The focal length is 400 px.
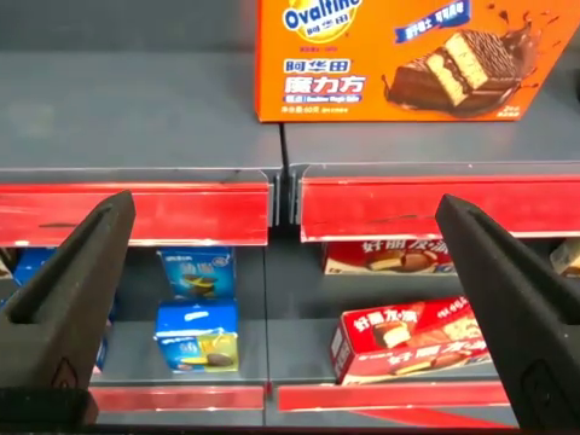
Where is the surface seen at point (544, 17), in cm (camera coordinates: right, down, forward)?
(13.8, -10.9, 22.4)

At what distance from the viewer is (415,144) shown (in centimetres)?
25.3

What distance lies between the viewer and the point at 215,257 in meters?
0.510

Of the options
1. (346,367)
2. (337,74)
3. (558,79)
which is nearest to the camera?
(337,74)

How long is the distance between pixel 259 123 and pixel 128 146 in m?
0.084

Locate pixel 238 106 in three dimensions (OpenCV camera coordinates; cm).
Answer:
(-3.5, -7.5, 26.5)

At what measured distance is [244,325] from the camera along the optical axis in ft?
1.877

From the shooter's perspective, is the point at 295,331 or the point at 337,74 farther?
the point at 295,331

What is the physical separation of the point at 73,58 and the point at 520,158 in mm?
325

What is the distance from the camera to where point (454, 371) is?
0.536 m

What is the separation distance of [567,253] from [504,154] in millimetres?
397

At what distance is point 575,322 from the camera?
83 mm

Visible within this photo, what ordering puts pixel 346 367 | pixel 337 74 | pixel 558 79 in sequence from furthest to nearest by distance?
1. pixel 346 367
2. pixel 558 79
3. pixel 337 74

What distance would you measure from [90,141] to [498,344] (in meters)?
0.238

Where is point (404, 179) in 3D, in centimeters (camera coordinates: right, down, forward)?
(6.5, -2.2, 23.3)

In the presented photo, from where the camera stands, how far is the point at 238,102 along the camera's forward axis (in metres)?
0.269

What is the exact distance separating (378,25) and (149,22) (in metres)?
0.217

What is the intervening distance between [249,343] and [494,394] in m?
0.336

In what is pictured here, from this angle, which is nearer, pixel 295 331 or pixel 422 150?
pixel 422 150

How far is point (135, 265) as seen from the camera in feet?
1.999

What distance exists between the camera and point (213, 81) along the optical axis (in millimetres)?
283

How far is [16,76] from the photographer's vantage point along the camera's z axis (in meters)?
0.279

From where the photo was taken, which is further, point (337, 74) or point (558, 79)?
point (558, 79)
